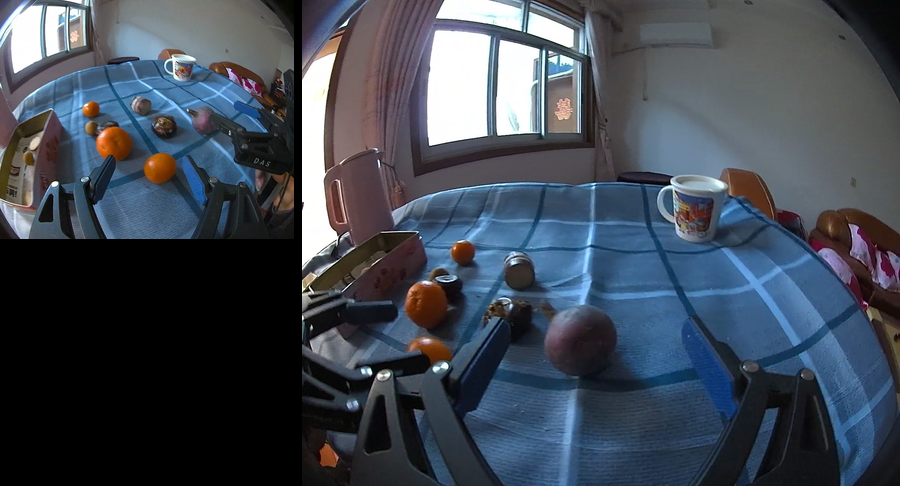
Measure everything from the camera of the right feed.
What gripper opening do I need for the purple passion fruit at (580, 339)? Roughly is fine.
About 2 in.

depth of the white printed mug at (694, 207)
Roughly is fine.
About 13 in.

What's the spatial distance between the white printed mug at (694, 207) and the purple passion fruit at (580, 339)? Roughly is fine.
About 11 in.

